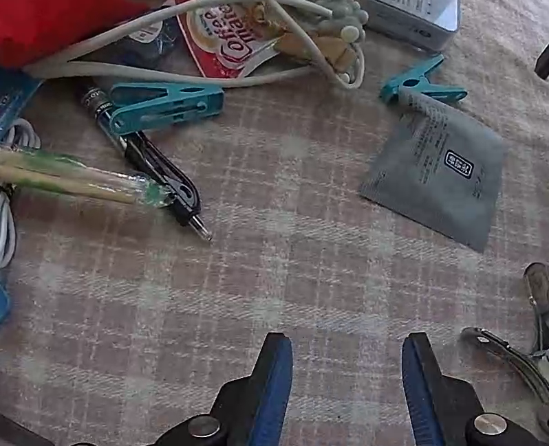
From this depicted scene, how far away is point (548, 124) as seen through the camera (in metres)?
0.23

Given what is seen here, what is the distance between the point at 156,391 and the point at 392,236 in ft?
0.40

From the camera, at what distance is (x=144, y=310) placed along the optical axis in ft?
0.52

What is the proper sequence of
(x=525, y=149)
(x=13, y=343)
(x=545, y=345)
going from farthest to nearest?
1. (x=525, y=149)
2. (x=545, y=345)
3. (x=13, y=343)

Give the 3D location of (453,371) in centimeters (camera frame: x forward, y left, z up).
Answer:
(17.0, -7.9, -6.8)

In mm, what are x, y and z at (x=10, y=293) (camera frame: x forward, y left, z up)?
(150, 111, -28)

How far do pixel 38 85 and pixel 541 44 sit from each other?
0.34 meters

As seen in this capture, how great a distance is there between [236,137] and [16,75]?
106mm

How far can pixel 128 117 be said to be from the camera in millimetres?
164

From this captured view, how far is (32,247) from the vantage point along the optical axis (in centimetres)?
15.8

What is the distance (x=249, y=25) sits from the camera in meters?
0.20

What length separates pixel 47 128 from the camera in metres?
0.17

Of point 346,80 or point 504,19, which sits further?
point 504,19

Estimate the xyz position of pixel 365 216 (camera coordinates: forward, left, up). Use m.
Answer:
(0.187, -0.041, 0.003)

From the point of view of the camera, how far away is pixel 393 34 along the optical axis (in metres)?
0.23

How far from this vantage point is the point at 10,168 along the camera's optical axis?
140 millimetres

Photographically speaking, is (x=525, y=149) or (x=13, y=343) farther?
(x=525, y=149)

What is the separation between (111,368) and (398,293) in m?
0.12

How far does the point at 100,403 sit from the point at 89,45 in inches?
5.58

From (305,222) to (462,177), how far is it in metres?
0.09

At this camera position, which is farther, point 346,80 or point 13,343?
point 346,80

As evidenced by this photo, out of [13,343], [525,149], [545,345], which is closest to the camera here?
[13,343]

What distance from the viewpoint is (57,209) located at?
16.5 cm
